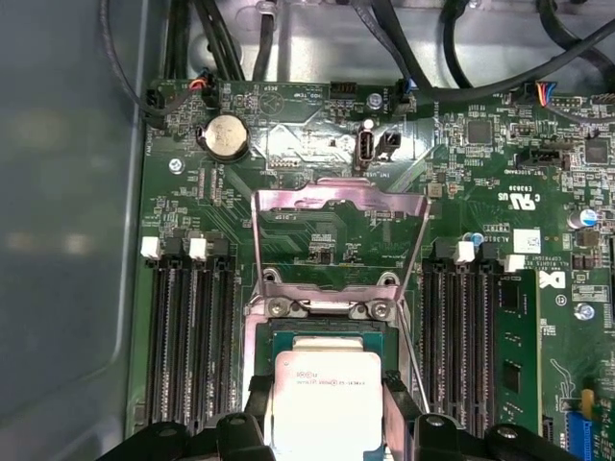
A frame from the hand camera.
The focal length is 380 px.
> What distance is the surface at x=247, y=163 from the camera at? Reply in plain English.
The range from the camera to the surface at x=247, y=163 is 18.3 centimetres.
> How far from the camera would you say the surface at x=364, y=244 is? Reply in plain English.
The depth at the surface at x=364, y=244 is 18.0 centimetres.
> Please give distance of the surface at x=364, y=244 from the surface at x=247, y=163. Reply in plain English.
The segment joining the surface at x=364, y=244 and the surface at x=247, y=163 has a length of 6.8 centimetres.
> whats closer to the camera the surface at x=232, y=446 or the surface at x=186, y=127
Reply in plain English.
Of the two, the surface at x=232, y=446 and the surface at x=186, y=127, the one nearest the camera is the surface at x=232, y=446.
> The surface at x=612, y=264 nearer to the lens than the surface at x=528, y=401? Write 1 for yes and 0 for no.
0
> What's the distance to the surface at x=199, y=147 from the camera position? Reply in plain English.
Judging by eye, the surface at x=199, y=147 is 18.4 centimetres from the camera.
